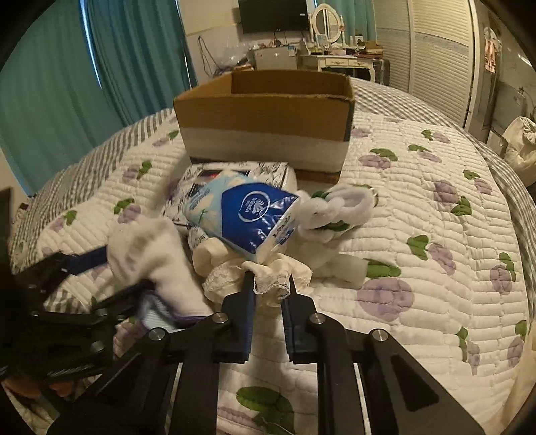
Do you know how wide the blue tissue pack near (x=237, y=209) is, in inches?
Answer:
1.9 inches
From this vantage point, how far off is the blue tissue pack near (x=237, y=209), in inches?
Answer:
5.3 inches
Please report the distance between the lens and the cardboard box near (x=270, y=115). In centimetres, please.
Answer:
19.2 centimetres
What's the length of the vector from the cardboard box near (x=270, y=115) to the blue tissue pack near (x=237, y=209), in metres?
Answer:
0.120 metres
